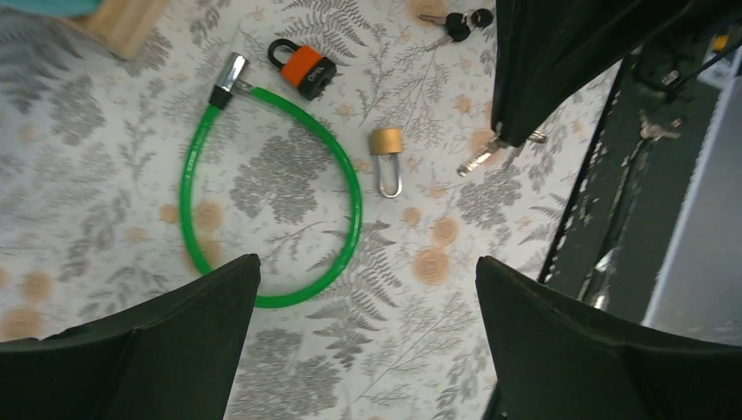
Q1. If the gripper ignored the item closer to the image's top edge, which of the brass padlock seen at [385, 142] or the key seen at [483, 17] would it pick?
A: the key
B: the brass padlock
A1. B: the brass padlock

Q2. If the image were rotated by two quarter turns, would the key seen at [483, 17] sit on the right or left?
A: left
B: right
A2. A: left

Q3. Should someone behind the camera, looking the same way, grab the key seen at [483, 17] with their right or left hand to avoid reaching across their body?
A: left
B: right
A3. B: right

